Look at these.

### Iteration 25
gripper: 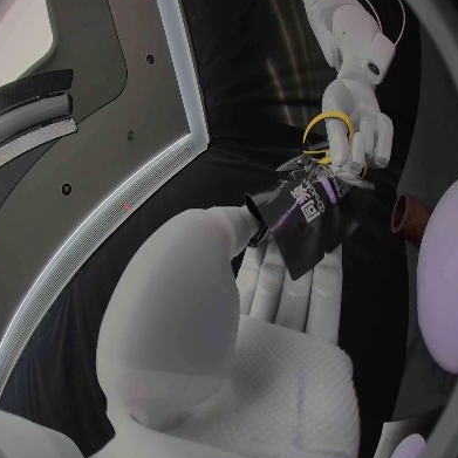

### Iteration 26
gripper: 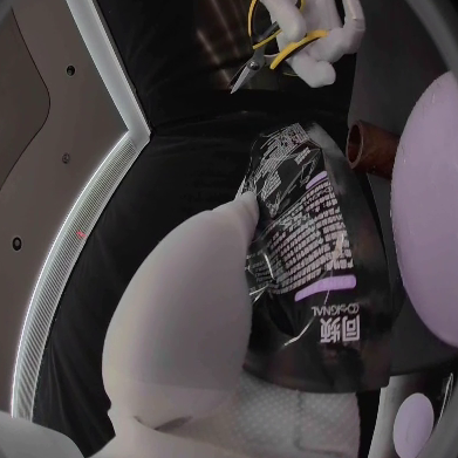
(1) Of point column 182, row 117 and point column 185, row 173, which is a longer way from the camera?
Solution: Point column 182, row 117
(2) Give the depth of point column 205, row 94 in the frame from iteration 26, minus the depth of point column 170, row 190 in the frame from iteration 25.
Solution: -24.8 cm
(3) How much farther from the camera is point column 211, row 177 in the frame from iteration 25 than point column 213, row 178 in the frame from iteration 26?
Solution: 38.2 cm
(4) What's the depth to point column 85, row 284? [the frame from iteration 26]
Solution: About 75.4 cm
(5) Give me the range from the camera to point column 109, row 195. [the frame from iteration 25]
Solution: About 103.8 cm
